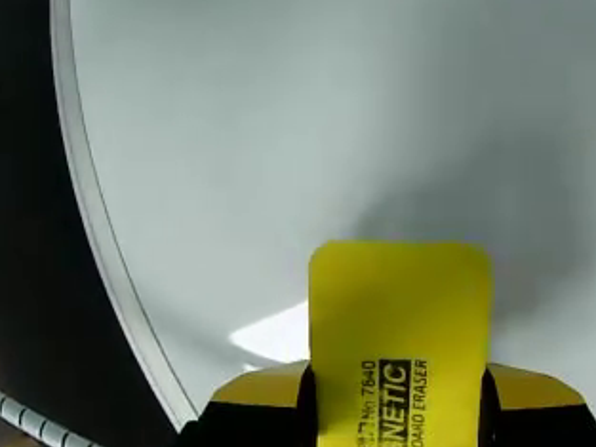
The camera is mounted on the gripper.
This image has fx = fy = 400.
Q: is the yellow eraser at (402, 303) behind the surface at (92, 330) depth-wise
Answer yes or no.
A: No
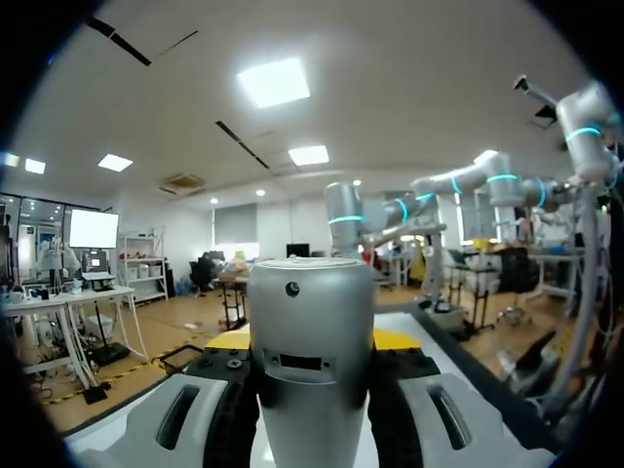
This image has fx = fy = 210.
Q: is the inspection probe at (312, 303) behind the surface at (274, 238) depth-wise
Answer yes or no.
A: No
